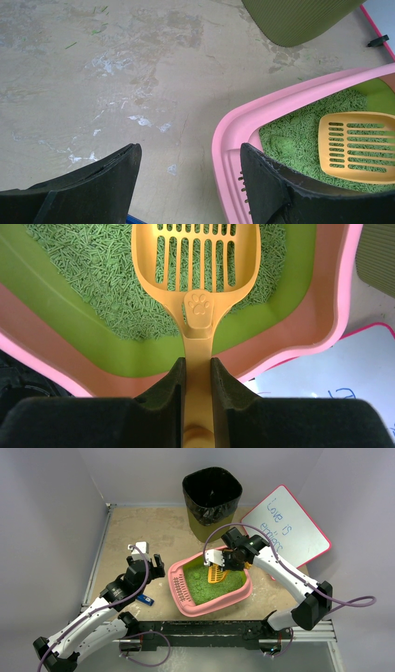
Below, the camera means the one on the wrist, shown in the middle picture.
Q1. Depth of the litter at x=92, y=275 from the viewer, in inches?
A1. ~8.5 inches.

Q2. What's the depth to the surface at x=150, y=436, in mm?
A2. ~46 millimeters.

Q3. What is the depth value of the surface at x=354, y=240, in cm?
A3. ~13.0 centimeters.

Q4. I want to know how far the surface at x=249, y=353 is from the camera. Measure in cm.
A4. ~21.5 centimeters.

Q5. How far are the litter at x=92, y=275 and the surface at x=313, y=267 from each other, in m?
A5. ~0.229 meters.

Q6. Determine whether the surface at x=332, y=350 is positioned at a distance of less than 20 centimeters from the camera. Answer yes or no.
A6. No.

